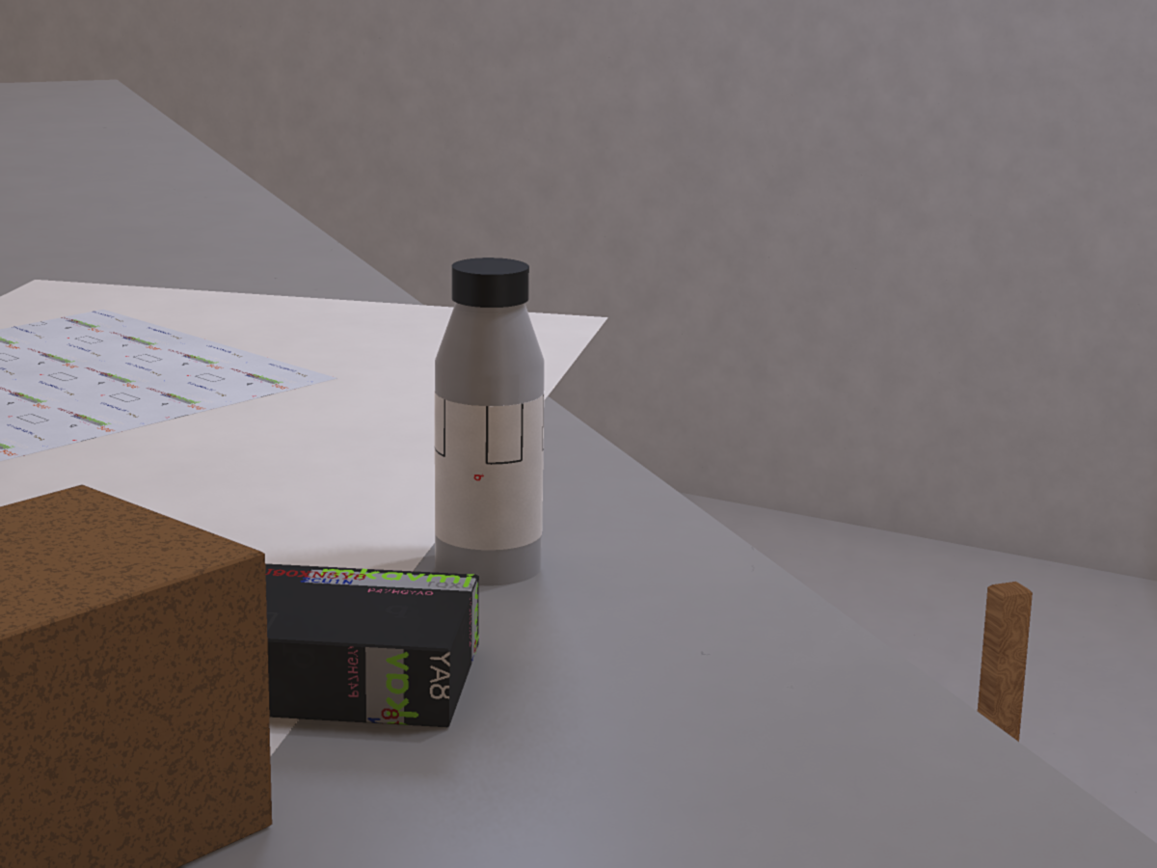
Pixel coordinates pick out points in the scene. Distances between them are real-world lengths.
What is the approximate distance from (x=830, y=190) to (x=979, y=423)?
457mm

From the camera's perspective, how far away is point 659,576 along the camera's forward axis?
83.3 cm

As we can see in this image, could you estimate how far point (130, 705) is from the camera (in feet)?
1.88

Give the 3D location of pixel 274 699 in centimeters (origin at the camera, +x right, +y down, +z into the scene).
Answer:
(-10.2, 8.9, 69.6)

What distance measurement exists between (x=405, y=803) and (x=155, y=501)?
309 mm

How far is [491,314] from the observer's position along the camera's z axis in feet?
2.61

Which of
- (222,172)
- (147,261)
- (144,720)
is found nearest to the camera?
(144,720)

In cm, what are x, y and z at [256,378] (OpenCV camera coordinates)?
(-17.0, -2.9, 109.8)

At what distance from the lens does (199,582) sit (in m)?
0.58

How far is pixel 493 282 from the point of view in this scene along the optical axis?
790 millimetres

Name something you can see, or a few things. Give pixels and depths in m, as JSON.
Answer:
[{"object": "box", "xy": [369, 643], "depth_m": 0.688}]

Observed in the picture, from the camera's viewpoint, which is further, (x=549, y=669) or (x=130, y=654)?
(x=549, y=669)

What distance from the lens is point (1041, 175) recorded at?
3.27 meters

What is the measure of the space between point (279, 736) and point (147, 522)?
0.10 metres

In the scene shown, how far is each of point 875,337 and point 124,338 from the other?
2421 millimetres

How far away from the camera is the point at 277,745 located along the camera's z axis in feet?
2.23

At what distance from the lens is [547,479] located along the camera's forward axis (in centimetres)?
94.7

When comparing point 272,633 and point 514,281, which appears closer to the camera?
point 272,633
